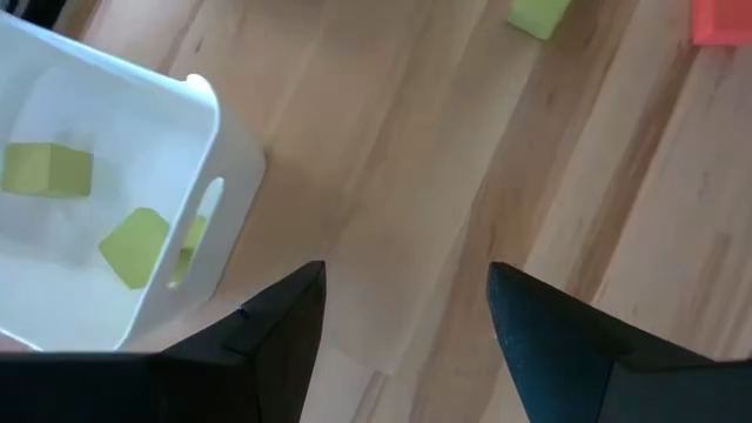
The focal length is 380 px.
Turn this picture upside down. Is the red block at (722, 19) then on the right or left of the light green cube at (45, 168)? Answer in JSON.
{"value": "left"}
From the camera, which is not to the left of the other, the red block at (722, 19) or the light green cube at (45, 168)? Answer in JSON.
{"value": "the red block"}
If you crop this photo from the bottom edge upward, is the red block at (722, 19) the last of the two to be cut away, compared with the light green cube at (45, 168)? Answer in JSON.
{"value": "yes"}
